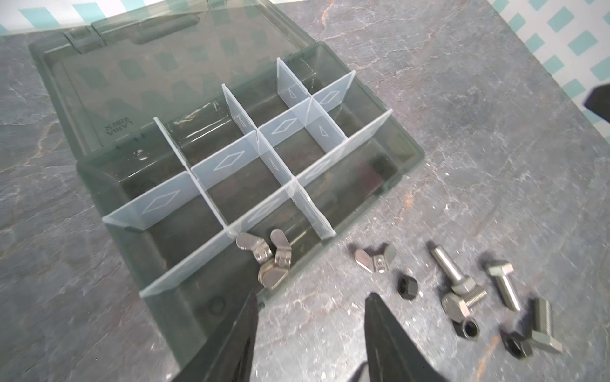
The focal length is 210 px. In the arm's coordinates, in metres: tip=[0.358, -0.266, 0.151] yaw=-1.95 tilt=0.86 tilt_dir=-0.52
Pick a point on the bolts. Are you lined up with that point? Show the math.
Bolts: pixel (452, 268)
Going straight down, the gripper lands at: (286, 290)
Error right in the image ~ 0.189 m
Error up in the image ~ 0.018 m
Image right, in the arm's axes = (cos(yaw), sin(yaw)) = (cos(-1.95), sin(-1.95)) = (-0.370, -0.929)
Image up, in the arm's axes = (-sin(yaw), cos(yaw)) = (0.929, -0.370)
Move = error right * image right + error up * image up = 0.189 * (-0.370, -0.929) + 0.018 * (0.929, -0.370) = (-0.053, -0.182) m
New position = tip + move = (0.358, -0.266) + (-0.053, -0.182) = (0.305, -0.448) m
Distance to move = sqrt((-0.053)**2 + (-0.182)**2) = 0.190 m
Lined up (within 0.02 m)? 0.190 >= 0.02, so no
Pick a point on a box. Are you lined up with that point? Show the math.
Box: pixel (171, 320)
Going straight down, the gripper lands at: (286, 290)
Error right in the image ~ -0.095 m
Error up in the image ~ -0.018 m
Image right, in the arm's axes = (cos(yaw), sin(yaw)) = (cos(-1.95), sin(-1.95)) = (-0.370, -0.929)
Image up, in the arm's axes = (-sin(yaw), cos(yaw)) = (0.929, -0.370)
Move = error right * image right + error up * image up = -0.095 * (-0.370, -0.929) + (-0.018) * (0.929, -0.370) = (0.018, 0.095) m
New position = tip + move = (0.358, -0.266) + (0.018, 0.095) = (0.376, -0.171) m
Distance to move = sqrt(0.018**2 + 0.095**2) = 0.097 m
Lined up (within 0.02 m)? 0.097 >= 0.02, so no
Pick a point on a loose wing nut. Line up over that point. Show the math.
Loose wing nut: pixel (376, 261)
Going straight down, the gripper lands at: (286, 290)
Error right in the image ~ 0.096 m
Error up in the image ~ 0.026 m
Image right, in the arm's axes = (cos(yaw), sin(yaw)) = (cos(-1.95), sin(-1.95)) = (-0.370, -0.929)
Image up, in the arm's axes = (-sin(yaw), cos(yaw)) = (0.929, -0.370)
Move = error right * image right + error up * image up = 0.096 * (-0.370, -0.929) + 0.026 * (0.929, -0.370) = (-0.011, -0.099) m
New position = tip + move = (0.358, -0.266) + (-0.011, -0.099) = (0.347, -0.365) m
Distance to move = sqrt((-0.011)**2 + (-0.099)**2) = 0.100 m
Already lined up (within 0.02 m)? 0.100 >= 0.02, so no
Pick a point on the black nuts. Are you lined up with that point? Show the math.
Black nuts: pixel (405, 287)
Going straight down, the gripper lands at: (286, 290)
Error right in the image ~ 0.131 m
Error up in the image ~ 0.000 m
Image right, in the arm's axes = (cos(yaw), sin(yaw)) = (cos(-1.95), sin(-1.95)) = (-0.370, -0.929)
Image up, in the arm's axes = (-sin(yaw), cos(yaw)) = (0.929, -0.370)
Move = error right * image right + error up * image up = 0.131 * (-0.370, -0.929) + 0.000 * (0.929, -0.370) = (-0.048, -0.122) m
New position = tip + move = (0.358, -0.266) + (-0.048, -0.122) = (0.310, -0.388) m
Distance to move = sqrt((-0.048)**2 + (-0.122)**2) = 0.131 m
Lined up (within 0.02 m)? 0.131 >= 0.02, so no
